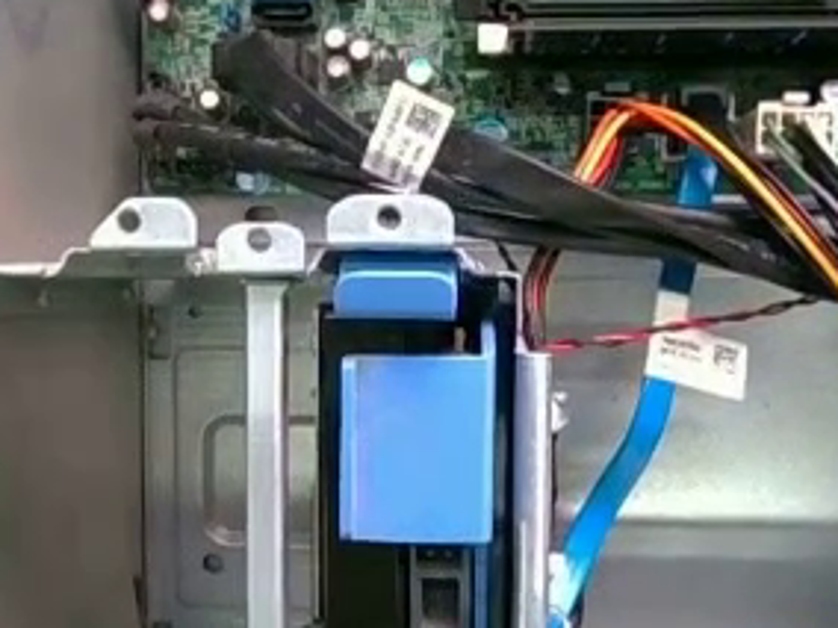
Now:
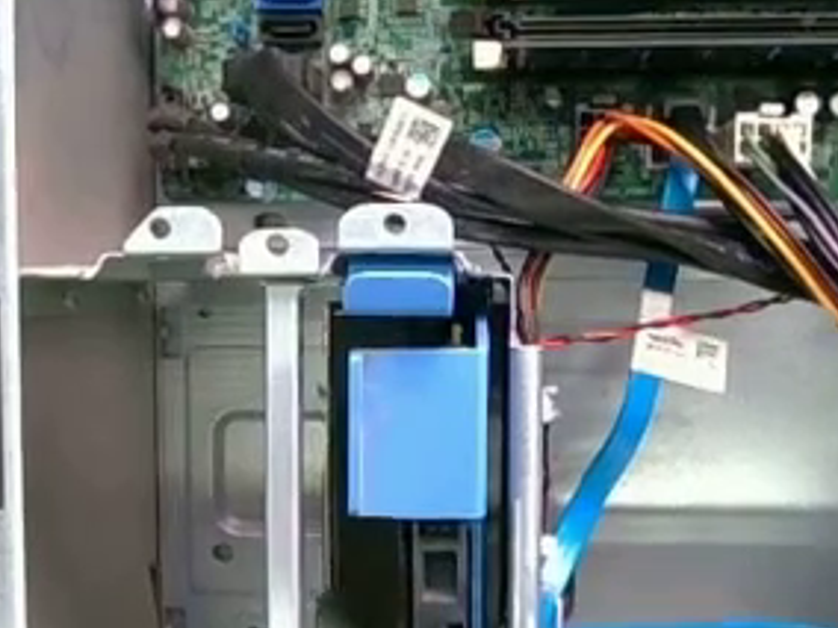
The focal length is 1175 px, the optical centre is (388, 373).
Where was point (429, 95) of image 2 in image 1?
[430, 82]
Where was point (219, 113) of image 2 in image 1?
[209, 101]
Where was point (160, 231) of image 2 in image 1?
[129, 225]
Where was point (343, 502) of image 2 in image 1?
[334, 523]
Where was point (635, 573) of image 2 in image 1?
[648, 590]
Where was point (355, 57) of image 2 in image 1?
[352, 41]
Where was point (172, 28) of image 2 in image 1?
[159, 10]
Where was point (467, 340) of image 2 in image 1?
[472, 346]
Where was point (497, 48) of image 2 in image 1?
[503, 32]
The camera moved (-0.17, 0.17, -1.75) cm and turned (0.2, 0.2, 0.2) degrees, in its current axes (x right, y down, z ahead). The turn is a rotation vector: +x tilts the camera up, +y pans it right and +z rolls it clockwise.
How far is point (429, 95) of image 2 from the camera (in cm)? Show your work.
Match in image 1: (430, 82)
Lens distortion: small
Corrected for the turn = (430, 82) rotated by (-0.2, -0.2, -0.2) degrees = (425, 86)
Disparity in y = 86 - 95 = -9 px, too small to triangulate
Estimated depth ≈ 31.0 cm
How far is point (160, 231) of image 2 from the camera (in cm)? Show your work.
Match in image 1: (129, 225)
Lens distortion: small
Corrected for the turn = (129, 225) rotated by (-0.2, -0.2, -0.2) degrees = (124, 230)
Disparity in x = 124 - 160 = -36 px
Pixels from centre = 124 - 388 = -264 px
Depth = (focal length × move right - pixels from centre × move ahead) / disparity = (1175 × (-0.17) - (-264) × (-1.75)) / (-36) = (-199.75 - 462) / (-36) = -661.75 / (-36) = 18.4 cm
